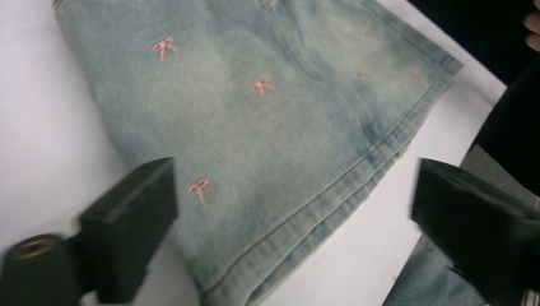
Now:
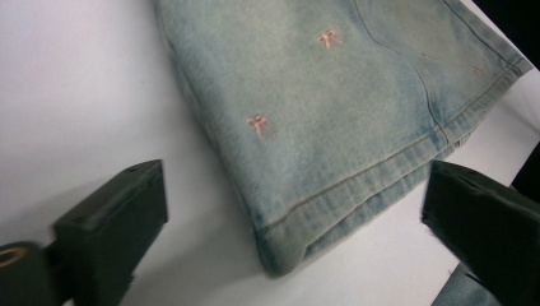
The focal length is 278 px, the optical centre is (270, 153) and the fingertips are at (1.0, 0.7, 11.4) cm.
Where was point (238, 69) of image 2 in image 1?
[180, 137]
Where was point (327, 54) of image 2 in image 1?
[262, 102]
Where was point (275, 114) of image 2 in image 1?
[217, 172]
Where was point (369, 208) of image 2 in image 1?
[315, 237]
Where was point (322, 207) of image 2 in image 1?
[266, 251]
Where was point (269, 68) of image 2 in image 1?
[209, 127]
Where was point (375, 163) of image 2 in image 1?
[314, 197]
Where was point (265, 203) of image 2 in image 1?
[206, 267]
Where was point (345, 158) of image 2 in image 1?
[285, 200]
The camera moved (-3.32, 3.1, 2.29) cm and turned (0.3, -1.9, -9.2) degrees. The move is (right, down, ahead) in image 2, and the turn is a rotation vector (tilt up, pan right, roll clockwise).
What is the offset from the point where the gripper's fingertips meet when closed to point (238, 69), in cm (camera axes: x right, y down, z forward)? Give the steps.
In image 1: (180, 137)
Lens distortion: small
Without the rotation = (180, 137) rotated by (-0.3, 1.9, 9.2) degrees = (194, 125)
Disparity in y = 125 - 69 = 56 px
Pixels from centre = 125 - 153 = -28 px
Depth = (focal length × move down - pixels from centre × move ahead) / disparity = (278 × 3.1 - (-28) × 2.29) / 56 = (861.8 - (-64.12)) / 56 = 925.92 / 56 = 16.5 cm
Right of the camera = (x - centre x) × depth / focal length = (238 - 270) × 16.5 / 278 = -1.9 cm
Down from the camera = (y - centre y) × depth / focal length = (69 - 153) × 16.5 / 278 = -5.0 cm
From the fingertips = (right, down, depth) - fingertips = (-1.9, -5.0, 16.5) - (1.0, 0.7, 11.4) = (-2.9, -5.7, 5.1) cm
Between the fingers? no
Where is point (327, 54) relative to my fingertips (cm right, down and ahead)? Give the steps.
In image 1: (262, 102)
Lens distortion: small
Without the rotation = (262, 102) rotated by (-0.3, 1.9, 9.2) degrees = (279, 104)
Disparity in y = 104 - 54 = 50 px
Pixels from centre = 104 - 153 = -49 px
Depth = (focal length × move down - pixels from centre × move ahead) / disparity = (278 × 3.1 - (-49) × 2.29) / 50 = (861.8 - (-112.21)) / 50 = 974.01 / 50 = 19.5 cm
Right of the camera = (x - centre x) × depth / focal length = (327 - 270) × 19.5 / 278 = 4.0 cm
Down from the camera = (y - centre y) × depth / focal length = (54 - 153) × 19.5 / 278 = -6.9 cm
From the fingertips = (right, down, depth) - fingertips = (4.0, -6.9, 19.5) - (1.0, 0.7, 11.4) = (3.0, -7.6, 8.1) cm
Between the fingers? no
